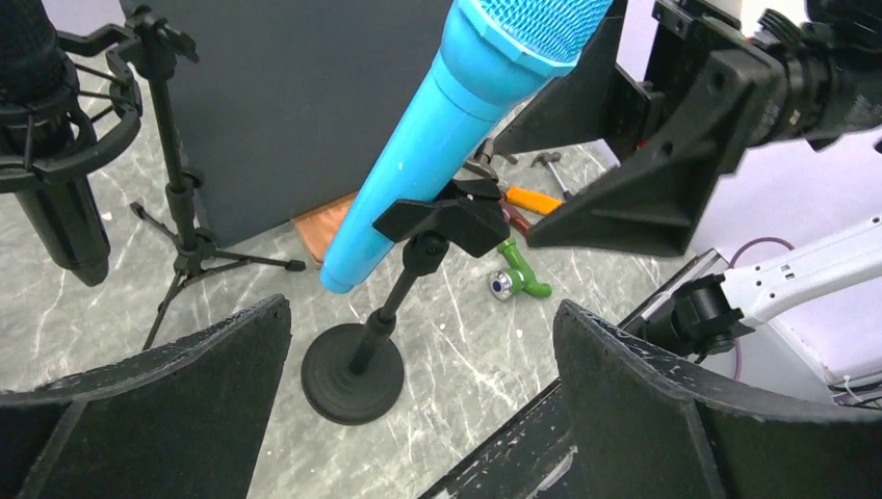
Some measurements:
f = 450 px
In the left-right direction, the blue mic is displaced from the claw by 2.8 centimetres to the right.
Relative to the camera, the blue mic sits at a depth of 14.0 centimetres.
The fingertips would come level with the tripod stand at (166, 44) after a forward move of 16.5 centimetres.
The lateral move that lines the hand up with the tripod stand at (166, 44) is 14.8 centimetres to the left.
